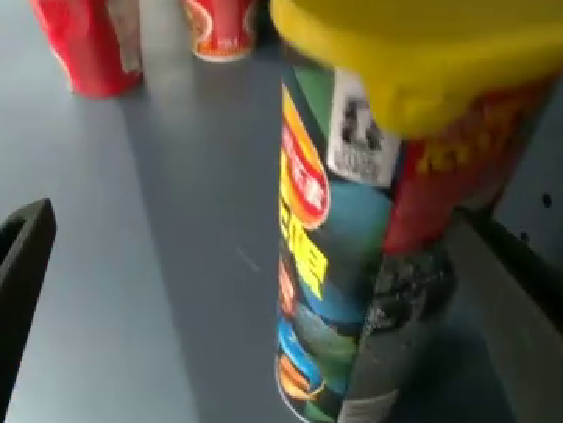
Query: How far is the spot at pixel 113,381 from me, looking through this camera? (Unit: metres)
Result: 0.272
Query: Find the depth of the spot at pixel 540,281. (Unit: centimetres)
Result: 10.2
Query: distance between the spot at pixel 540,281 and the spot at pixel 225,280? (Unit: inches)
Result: 9.4
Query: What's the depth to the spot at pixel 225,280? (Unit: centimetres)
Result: 32.4
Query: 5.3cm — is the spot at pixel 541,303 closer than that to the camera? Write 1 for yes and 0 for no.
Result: 0
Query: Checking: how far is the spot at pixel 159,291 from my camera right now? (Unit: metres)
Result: 0.314
